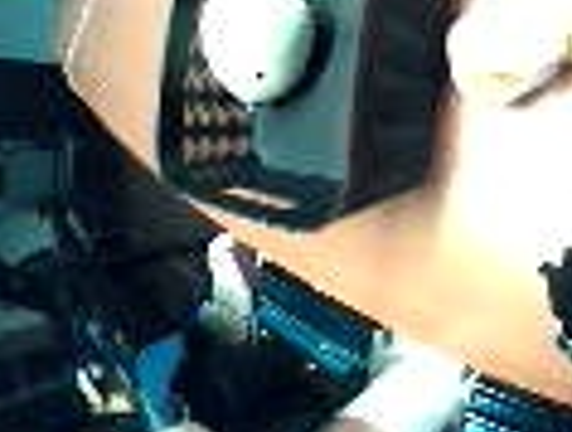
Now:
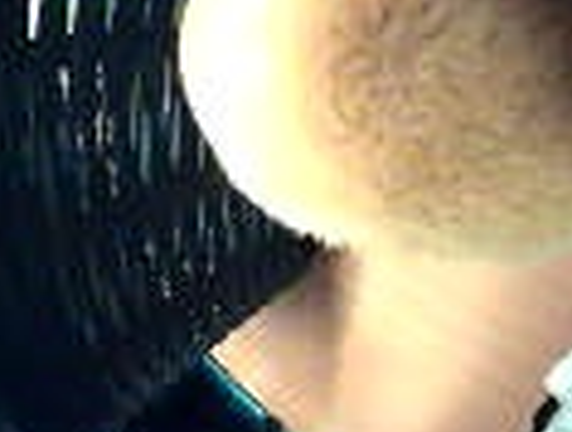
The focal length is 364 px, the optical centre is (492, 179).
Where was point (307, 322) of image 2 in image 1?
[412, 206]
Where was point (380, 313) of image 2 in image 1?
[466, 186]
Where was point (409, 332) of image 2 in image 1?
[481, 191]
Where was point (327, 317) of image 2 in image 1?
[427, 200]
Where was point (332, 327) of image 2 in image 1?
[431, 206]
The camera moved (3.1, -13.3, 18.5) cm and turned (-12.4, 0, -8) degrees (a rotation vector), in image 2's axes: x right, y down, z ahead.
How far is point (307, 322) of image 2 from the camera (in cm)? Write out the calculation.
Match in image 1: (412, 206)
Lens distortion: too large to triangulate
Depth by eye ≈ 18.0 cm
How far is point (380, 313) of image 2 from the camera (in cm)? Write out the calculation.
Match in image 1: (466, 186)
Lens distortion: too large to triangulate
Depth by eye ≈ 15.8 cm
